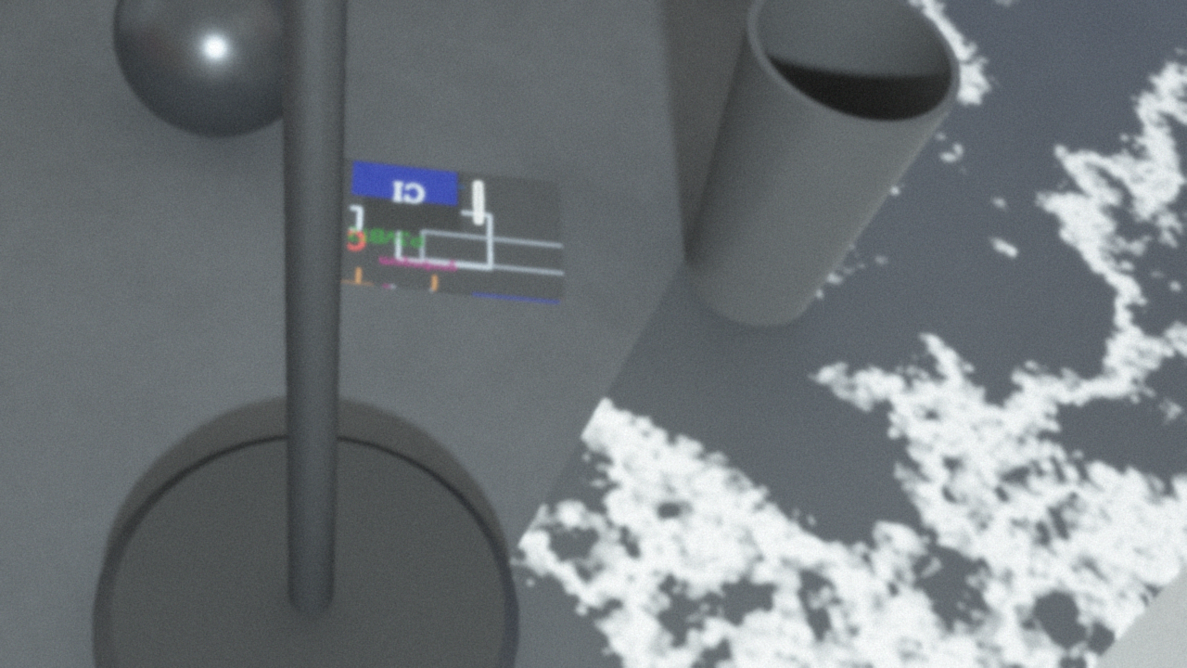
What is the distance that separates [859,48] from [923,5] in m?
0.185

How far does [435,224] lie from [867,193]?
14.8 centimetres

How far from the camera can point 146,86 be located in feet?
1.557

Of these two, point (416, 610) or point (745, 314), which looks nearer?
point (416, 610)

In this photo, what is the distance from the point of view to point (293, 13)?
0.271 metres

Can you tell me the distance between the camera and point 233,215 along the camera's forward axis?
0.493m

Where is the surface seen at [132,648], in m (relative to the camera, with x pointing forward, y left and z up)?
(0.378, 0.117, -0.080)

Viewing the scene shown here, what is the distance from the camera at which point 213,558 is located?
0.398 meters

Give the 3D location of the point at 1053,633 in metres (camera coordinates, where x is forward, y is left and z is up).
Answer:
(0.464, -0.144, -0.093)

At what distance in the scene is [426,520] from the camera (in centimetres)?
41.9

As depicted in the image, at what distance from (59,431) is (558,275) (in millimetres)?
169

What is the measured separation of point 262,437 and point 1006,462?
245 mm

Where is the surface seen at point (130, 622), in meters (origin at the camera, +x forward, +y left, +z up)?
(0.382, 0.119, -0.074)

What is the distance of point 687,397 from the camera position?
0.489 metres

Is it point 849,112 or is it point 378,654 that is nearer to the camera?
point 378,654

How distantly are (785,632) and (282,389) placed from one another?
16.9 centimetres

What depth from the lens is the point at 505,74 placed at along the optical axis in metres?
0.562

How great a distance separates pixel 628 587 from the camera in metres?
0.441

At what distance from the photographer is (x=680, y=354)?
49.9 cm

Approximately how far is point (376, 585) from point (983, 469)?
21.3 cm
